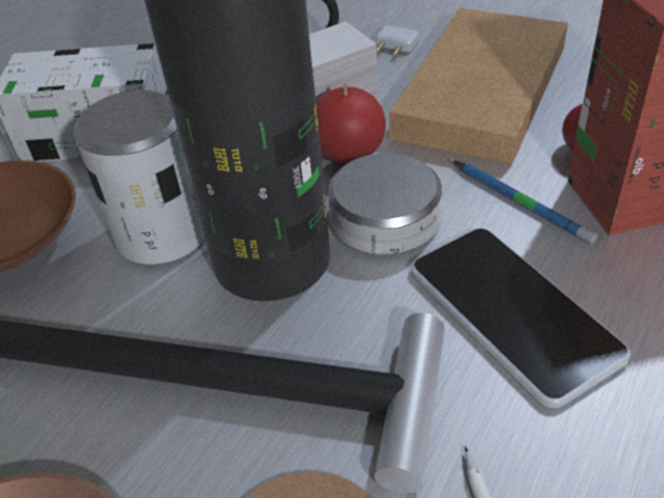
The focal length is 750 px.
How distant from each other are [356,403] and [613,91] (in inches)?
10.59

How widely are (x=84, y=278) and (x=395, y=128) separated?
283 millimetres

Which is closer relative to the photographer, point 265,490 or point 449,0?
point 265,490

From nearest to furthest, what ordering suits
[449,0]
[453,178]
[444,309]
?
[444,309]
[453,178]
[449,0]

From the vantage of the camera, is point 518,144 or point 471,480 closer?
point 471,480

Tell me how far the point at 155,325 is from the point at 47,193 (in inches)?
6.91

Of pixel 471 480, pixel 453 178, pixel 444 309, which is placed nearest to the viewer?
pixel 471 480

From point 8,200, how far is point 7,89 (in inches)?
3.60

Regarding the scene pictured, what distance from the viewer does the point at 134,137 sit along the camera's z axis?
1.607ft

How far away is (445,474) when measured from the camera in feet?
1.391

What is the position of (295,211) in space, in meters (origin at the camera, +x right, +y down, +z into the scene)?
(-0.024, -0.024, 0.480)

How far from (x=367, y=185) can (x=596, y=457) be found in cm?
24.4

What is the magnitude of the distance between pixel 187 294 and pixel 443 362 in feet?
0.620

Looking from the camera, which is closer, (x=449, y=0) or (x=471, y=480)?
(x=471, y=480)

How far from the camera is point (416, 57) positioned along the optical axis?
0.748 meters

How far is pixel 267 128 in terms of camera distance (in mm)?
429

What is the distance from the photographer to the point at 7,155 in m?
0.655

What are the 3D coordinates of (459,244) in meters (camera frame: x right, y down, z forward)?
(0.092, -0.003, 0.543)

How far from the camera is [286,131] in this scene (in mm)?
438

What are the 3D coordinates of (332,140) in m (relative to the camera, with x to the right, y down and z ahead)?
(0.000, -0.087, 0.598)

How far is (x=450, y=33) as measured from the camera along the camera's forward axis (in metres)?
0.720

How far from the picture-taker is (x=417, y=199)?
54.1 cm

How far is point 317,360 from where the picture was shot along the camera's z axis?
0.487 meters
